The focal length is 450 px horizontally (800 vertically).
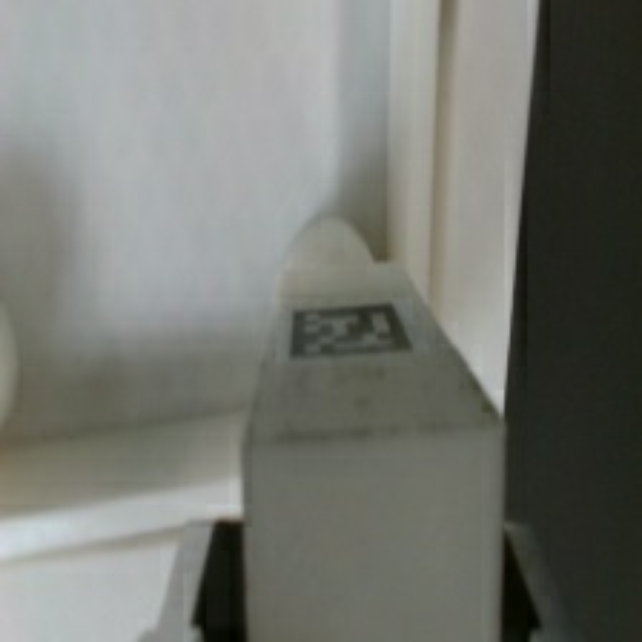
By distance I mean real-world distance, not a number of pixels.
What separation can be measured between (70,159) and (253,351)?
62 mm

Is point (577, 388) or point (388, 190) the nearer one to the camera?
point (388, 190)

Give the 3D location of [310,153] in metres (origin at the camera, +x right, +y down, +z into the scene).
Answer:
(-0.004, -0.028, 0.139)

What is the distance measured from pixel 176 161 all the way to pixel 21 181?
0.145 ft

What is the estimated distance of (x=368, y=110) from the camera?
138 millimetres

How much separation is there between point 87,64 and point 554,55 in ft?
0.461

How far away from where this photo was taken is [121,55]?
0.421 feet

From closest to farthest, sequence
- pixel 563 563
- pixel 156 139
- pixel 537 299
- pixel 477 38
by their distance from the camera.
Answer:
pixel 477 38, pixel 156 139, pixel 537 299, pixel 563 563

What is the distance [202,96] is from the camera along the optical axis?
13.3cm

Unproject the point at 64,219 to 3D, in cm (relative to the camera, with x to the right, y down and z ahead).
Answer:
(-7.8, -1.6, 13.5)

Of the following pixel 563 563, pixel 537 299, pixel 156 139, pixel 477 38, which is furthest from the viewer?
pixel 563 563

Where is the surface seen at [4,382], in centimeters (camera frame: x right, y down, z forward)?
(-9.6, 1.1, 13.6)

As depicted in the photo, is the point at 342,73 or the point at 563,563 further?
the point at 563,563

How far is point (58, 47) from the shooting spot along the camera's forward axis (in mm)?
126

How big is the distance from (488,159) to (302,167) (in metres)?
0.054

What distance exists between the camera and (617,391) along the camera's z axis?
17.0 cm

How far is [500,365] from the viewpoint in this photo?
13.1cm

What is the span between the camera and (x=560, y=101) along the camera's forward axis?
0.482 feet

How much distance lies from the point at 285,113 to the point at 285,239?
2.2cm

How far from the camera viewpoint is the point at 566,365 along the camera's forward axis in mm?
166

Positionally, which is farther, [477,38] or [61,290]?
[61,290]

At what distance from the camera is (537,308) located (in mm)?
160
